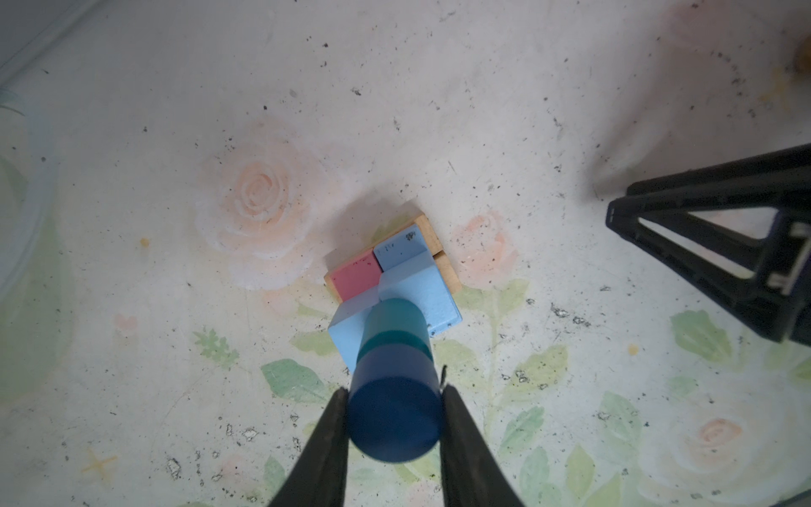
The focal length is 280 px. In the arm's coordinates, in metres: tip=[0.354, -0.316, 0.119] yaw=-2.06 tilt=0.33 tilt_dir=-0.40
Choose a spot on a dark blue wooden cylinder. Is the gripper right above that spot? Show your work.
Dark blue wooden cylinder: at (394, 421)
Spot straight below the gripper: (392, 408)
Gap right in the picture ≈ 0.001 m
Gap up in the picture ≈ 0.004 m
Picture right, in the arm's axes = (cos(yaw), sin(yaw)) = (cos(-2.06), sin(-2.06)) = (-0.470, -0.883)
Picture up, in the arm's axes = (-sin(yaw), cos(yaw)) = (0.883, -0.470)
Move = gap right * picture right + gap up * picture up = 0.001 * (-0.470, -0.883) + 0.004 * (0.883, -0.470) = (0.003, -0.003) m
Goal = tip + move = (0.354, -0.316) + (0.003, -0.003) = (0.357, -0.319) m
Distance to move = sqrt(0.003^2 + (-0.003)^2) = 0.004 m
Lined up (within 0.02 m)? 0.004 < 0.02, so yes
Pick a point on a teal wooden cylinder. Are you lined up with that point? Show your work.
Teal wooden cylinder: at (397, 323)
Spot straight below the gripper: (392, 408)
Gap right in the picture ≈ 0.002 m
Gap up in the picture ≈ 0.020 m
Picture right, in the arm's axes = (cos(yaw), sin(yaw)) = (cos(-2.06), sin(-2.06)) = (-0.470, -0.883)
Picture up, in the arm's axes = (-sin(yaw), cos(yaw)) = (0.883, -0.470)
Move = gap right * picture right + gap up * picture up = 0.002 * (-0.470, -0.883) + 0.020 * (0.883, -0.470) = (0.017, -0.011) m
Goal = tip + move = (0.354, -0.316) + (0.017, -0.011) = (0.371, -0.327) m
Distance to move = sqrt(0.017^2 + (-0.011)^2) = 0.02025 m
Lined up (within 0.02 m)? 0.02025 >= 0.02, so no
